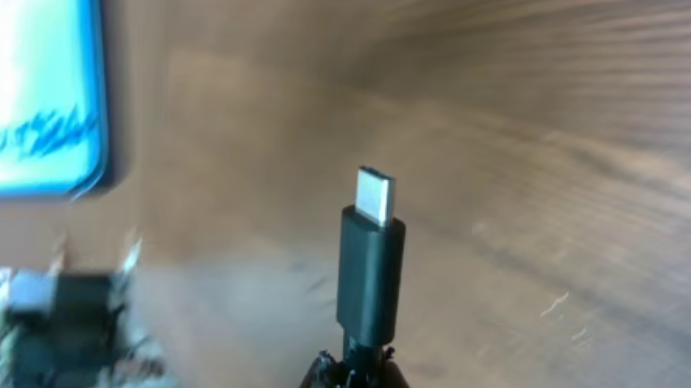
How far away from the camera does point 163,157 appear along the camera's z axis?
783 mm

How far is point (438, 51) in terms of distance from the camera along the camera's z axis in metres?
0.345

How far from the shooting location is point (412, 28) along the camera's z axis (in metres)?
0.368

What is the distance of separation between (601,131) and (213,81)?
1.689 ft

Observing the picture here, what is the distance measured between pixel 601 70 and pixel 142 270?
2.479ft

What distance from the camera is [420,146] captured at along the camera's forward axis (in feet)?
1.158

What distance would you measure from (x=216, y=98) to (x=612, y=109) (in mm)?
499

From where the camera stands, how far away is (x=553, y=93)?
0.274 meters

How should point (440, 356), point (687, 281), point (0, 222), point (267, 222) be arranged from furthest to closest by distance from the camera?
point (0, 222) → point (267, 222) → point (440, 356) → point (687, 281)

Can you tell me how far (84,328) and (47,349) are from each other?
0.256 meters

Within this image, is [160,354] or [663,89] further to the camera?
[160,354]

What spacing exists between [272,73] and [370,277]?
0.477 m

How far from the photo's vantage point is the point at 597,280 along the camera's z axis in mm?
247

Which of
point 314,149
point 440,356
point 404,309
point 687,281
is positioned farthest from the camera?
point 314,149

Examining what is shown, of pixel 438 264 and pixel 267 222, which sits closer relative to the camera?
pixel 438 264

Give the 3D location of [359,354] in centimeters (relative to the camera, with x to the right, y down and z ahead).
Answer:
(0.2, 2.7, 8.4)

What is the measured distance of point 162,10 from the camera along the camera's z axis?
791 mm

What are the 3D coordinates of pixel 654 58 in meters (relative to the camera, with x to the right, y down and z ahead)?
(0.148, -0.065, 0.234)

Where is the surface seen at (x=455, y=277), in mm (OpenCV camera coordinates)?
(71, 53, 319)

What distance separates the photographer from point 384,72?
0.390m

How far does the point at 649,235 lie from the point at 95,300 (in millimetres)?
3647

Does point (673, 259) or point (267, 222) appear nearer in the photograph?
point (673, 259)

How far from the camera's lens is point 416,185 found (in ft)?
1.158
